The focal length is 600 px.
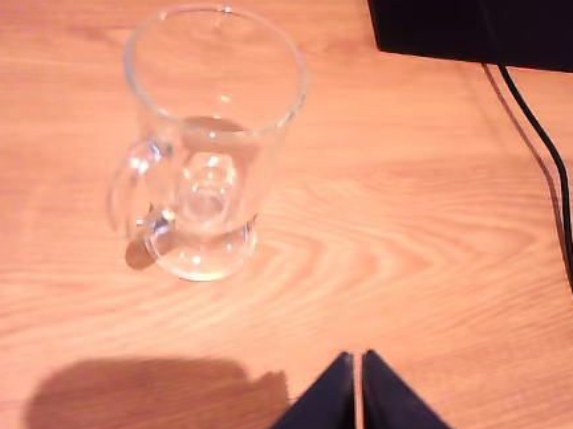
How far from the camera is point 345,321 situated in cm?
29.6

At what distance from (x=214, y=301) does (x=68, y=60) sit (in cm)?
17.0

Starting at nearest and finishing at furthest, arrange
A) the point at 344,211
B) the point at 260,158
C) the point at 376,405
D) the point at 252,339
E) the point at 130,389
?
the point at 376,405 < the point at 260,158 < the point at 130,389 < the point at 252,339 < the point at 344,211

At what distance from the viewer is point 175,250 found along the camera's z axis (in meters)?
0.300

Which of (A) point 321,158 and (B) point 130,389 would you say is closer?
(B) point 130,389

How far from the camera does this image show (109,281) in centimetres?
28.6

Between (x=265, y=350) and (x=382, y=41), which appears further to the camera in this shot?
(x=382, y=41)

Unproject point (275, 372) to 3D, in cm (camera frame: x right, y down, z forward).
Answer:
(-0.5, 7.3, 27.5)

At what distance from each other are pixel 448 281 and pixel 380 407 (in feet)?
0.757

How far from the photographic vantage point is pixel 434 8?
1.456ft

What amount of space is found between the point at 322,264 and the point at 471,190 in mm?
113

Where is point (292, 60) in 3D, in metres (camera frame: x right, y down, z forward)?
(0.003, -0.058, 0.231)

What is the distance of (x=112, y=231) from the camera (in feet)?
0.992

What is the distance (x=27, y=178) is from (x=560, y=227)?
29.8 centimetres

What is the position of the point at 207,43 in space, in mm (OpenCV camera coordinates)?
(-30, -66, 241)

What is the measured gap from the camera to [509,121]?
0.399 meters

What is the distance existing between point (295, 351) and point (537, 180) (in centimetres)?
20.1

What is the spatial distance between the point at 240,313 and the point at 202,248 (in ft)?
0.129

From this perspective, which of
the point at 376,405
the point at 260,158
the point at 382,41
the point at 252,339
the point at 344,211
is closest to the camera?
the point at 376,405

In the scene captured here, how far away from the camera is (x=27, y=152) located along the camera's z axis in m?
0.319

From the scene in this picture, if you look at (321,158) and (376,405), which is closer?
(376,405)

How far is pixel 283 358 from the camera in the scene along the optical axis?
0.279m

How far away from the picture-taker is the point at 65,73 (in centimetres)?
35.2
